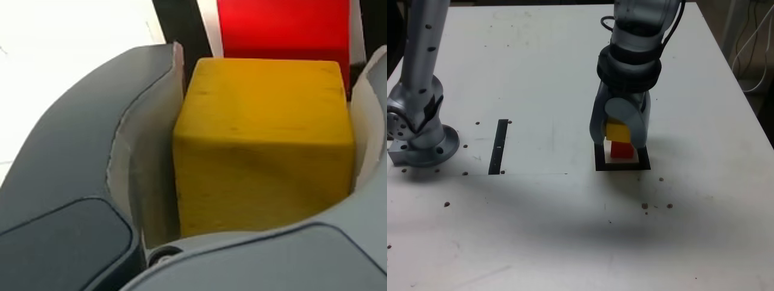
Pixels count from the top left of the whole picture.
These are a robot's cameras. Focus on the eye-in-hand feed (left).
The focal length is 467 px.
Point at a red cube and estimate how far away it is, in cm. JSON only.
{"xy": [282, 17], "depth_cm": 14.3}
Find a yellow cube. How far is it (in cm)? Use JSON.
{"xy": [263, 143], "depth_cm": 10.4}
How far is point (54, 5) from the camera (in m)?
0.199
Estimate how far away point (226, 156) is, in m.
0.107
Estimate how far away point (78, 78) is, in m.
0.215
